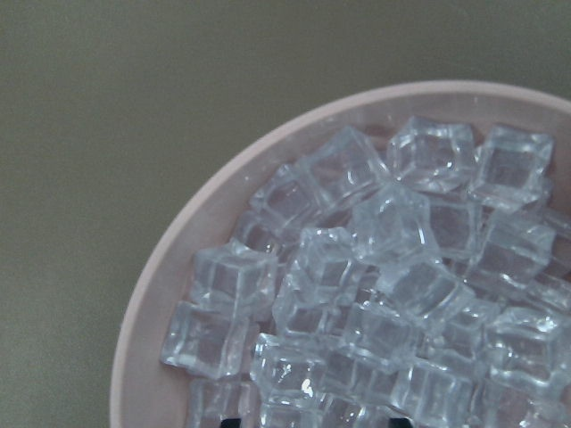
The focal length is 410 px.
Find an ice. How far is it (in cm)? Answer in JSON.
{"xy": [205, 342], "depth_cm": 14.9}
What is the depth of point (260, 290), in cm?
15.4
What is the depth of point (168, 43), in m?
0.217
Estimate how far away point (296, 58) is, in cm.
21.6
